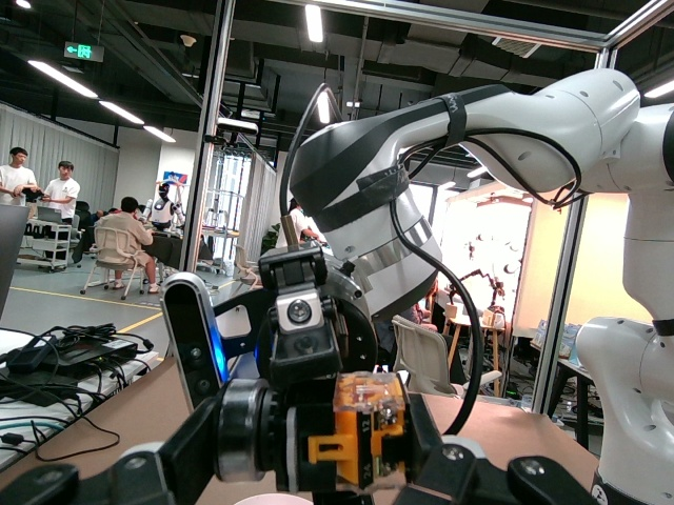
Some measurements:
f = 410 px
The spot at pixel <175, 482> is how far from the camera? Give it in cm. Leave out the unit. 9.4
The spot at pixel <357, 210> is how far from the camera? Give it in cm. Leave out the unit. 38.1
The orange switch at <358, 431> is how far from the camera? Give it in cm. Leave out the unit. 12.9
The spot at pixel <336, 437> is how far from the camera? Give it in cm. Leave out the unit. 12.9
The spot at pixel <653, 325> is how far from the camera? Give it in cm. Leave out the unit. 56.2
